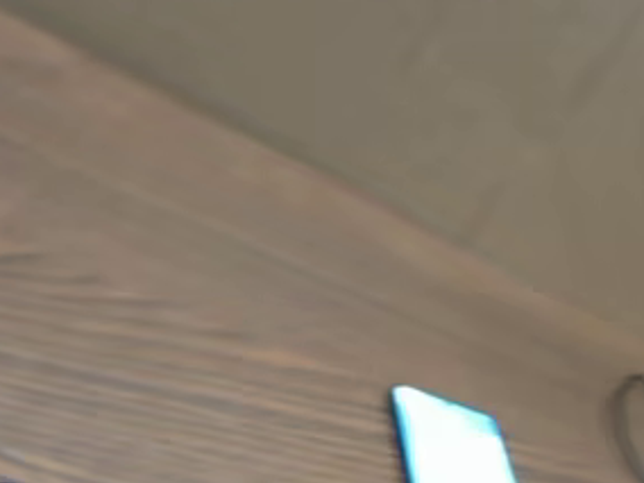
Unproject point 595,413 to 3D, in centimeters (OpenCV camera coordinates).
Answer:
(21.1, 13.3, 54.7)

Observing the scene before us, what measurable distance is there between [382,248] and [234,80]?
0.175 meters

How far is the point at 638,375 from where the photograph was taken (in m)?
0.648

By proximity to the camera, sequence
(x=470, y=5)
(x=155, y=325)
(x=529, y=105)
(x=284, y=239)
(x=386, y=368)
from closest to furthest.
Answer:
1. (x=155, y=325)
2. (x=386, y=368)
3. (x=284, y=239)
4. (x=470, y=5)
5. (x=529, y=105)

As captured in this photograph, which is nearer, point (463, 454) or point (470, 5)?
point (463, 454)

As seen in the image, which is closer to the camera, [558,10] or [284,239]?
[284,239]

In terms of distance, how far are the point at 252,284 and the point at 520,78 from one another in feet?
0.989

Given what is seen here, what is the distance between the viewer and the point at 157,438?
0.318 meters

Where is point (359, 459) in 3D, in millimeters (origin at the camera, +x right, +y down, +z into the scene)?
(20, 110, 370)

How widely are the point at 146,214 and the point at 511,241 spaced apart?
372 millimetres

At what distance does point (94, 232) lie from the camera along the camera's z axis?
1.333 feet

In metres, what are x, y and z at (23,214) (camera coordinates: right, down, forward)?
(-0.150, -0.013, 0.389)

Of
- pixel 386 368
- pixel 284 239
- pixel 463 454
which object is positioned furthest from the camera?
pixel 284 239

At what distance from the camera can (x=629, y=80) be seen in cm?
60.4

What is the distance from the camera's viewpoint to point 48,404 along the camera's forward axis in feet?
0.996

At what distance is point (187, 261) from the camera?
42.6 cm

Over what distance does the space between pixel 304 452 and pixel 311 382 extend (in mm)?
52

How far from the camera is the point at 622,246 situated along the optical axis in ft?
2.286

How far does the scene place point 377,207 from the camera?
633 millimetres

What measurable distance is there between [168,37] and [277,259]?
20.7cm

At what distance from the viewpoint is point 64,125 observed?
0.472 metres

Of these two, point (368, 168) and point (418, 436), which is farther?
point (368, 168)

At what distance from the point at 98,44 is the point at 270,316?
27.5 centimetres
